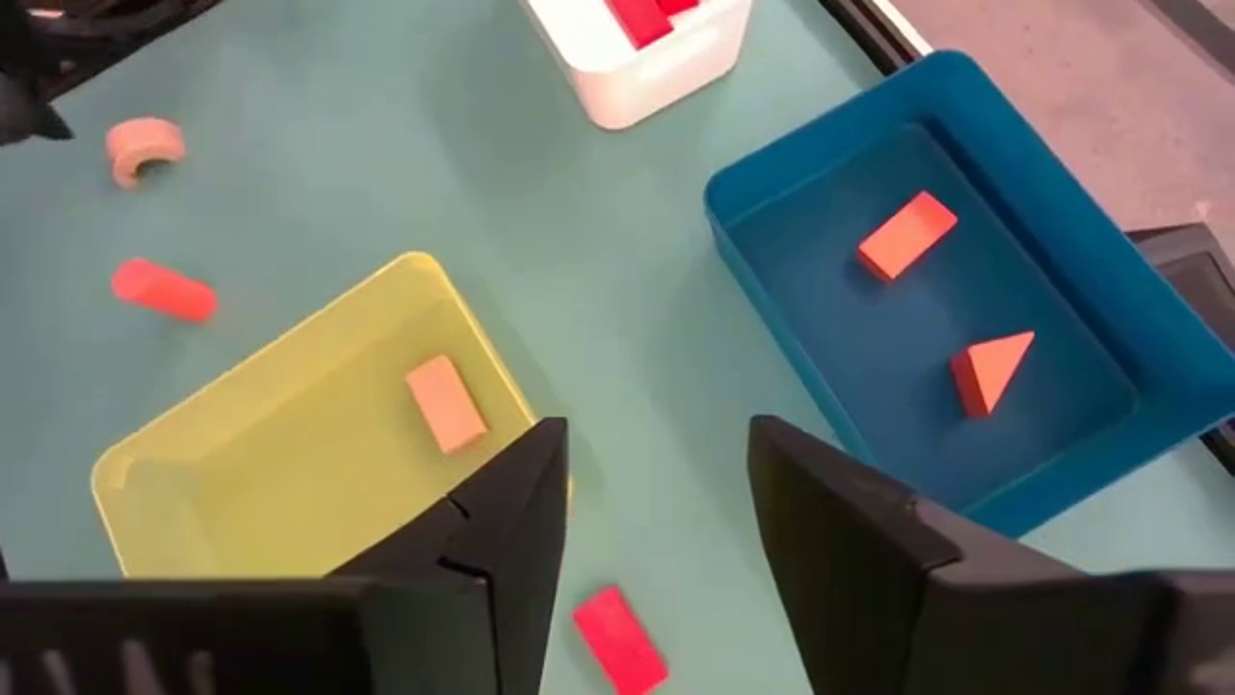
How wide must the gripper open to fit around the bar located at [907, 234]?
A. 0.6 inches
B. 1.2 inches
B. 1.2 inches
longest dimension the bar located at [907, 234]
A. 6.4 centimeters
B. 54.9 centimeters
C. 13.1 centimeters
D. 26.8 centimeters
A. 6.4 centimeters
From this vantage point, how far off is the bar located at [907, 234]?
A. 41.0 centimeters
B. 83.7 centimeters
A. 41.0 centimeters
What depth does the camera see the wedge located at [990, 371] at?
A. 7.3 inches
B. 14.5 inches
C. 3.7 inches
B. 14.5 inches
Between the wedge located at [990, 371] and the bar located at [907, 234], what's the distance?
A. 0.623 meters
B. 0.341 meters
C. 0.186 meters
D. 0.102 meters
D. 0.102 meters
